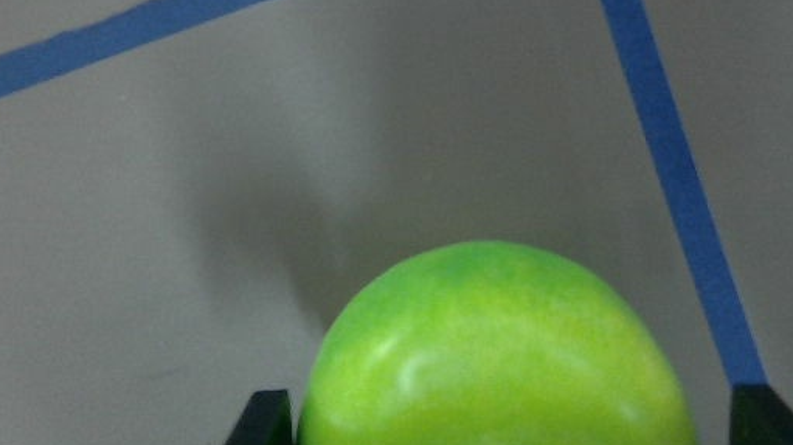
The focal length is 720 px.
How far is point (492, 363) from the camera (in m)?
0.137
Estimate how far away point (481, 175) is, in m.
0.185
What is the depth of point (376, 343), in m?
0.143
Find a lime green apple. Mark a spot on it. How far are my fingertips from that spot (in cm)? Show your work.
Where the fingertips would meet: at (506, 403), depth ≈ 16.0 cm
Lime green apple: at (486, 382), depth ≈ 13.6 cm
Forward = object depth - fingertip depth = 13.6 - 16.0 = -2.4 cm
Right of the fingertips ≈ -0.6 cm
Down from the fingertips ≈ -1.3 cm
Distance = √(forward² + right² + down²) = √((-2.4)² + (-0.6)² + (-1.3)²) = 2.8 cm
